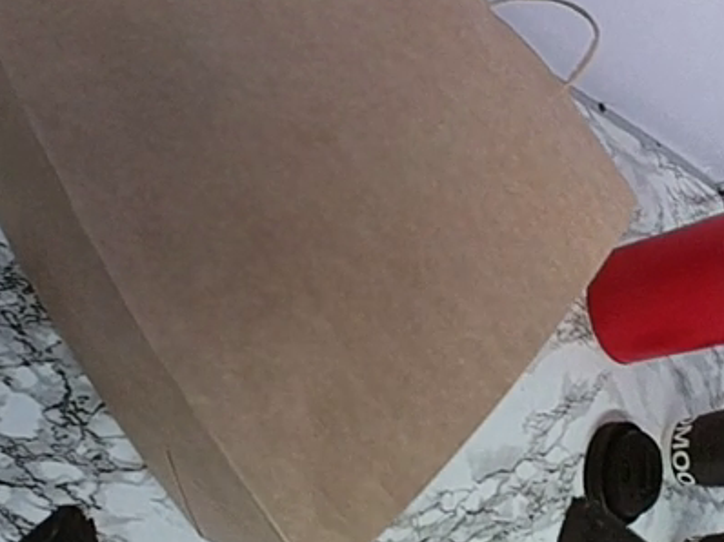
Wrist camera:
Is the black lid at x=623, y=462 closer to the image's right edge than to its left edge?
Yes.
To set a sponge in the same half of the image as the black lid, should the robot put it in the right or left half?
Right.
